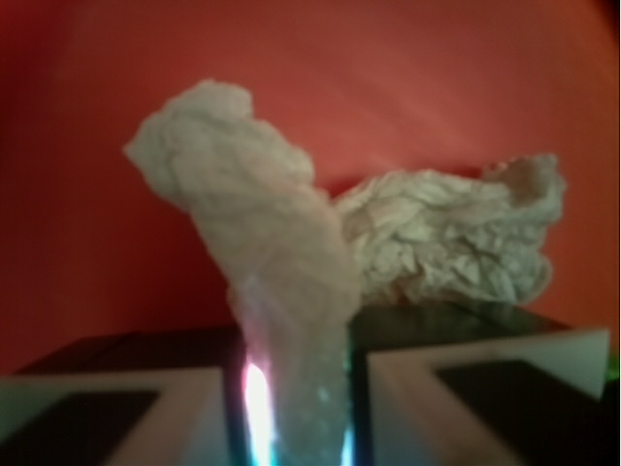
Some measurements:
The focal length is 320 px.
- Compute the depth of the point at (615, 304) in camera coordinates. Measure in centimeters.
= 9.1
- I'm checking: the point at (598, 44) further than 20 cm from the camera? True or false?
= false
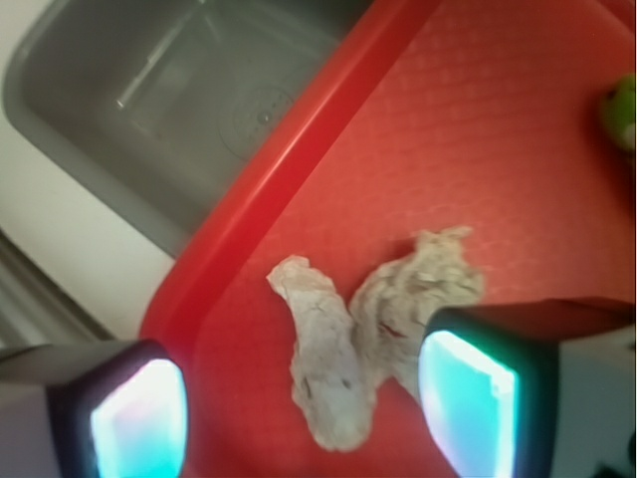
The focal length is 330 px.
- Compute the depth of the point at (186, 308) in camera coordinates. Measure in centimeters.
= 11.4
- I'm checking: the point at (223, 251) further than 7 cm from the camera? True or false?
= true
